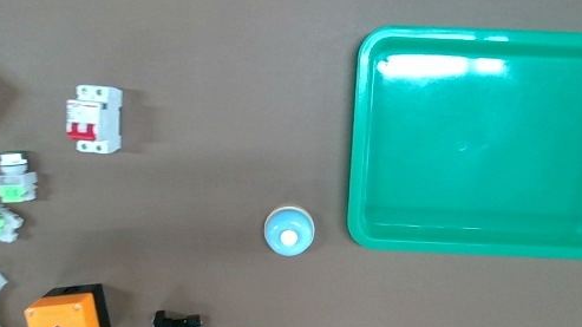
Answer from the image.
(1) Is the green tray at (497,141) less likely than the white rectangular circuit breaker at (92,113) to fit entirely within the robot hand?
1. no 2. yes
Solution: 2. yes
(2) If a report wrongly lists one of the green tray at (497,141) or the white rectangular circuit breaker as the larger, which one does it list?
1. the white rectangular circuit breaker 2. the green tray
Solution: 1. the white rectangular circuit breaker
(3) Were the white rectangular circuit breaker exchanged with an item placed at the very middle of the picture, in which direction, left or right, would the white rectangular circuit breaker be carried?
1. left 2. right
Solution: 2. right
